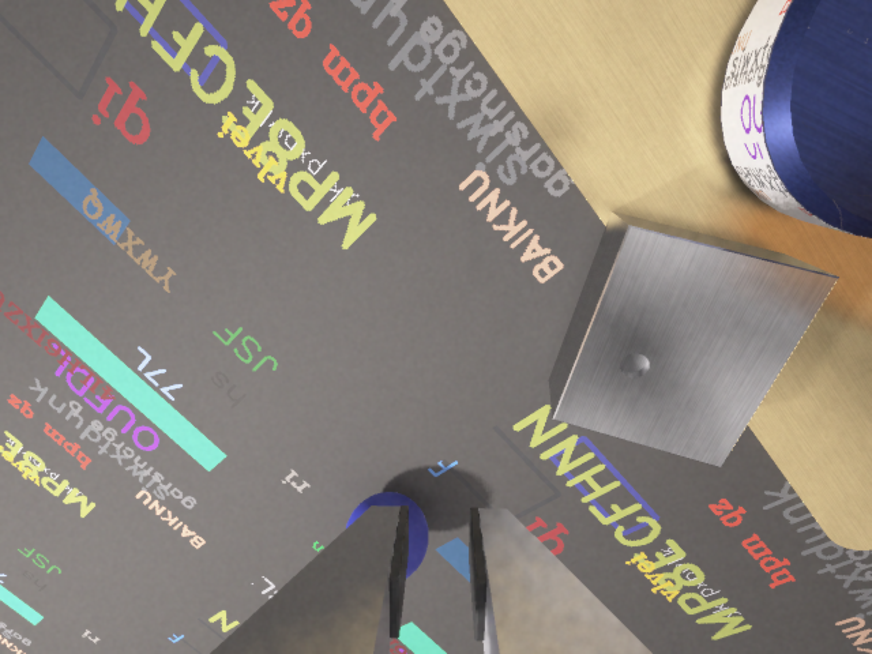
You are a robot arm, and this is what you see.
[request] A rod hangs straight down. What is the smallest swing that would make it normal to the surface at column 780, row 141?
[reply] Roughly 45 deg
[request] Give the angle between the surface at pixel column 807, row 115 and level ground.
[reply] Roughly 0 deg
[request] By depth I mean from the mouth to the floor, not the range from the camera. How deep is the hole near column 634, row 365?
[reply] Roughly 0.4 centimeters
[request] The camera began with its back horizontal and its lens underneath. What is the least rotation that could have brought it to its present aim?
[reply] Roughly 25 deg
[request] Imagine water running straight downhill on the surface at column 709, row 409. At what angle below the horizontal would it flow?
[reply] Roughly 0 deg
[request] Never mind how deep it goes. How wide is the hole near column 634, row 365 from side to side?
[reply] Roughly 0.9 centimeters
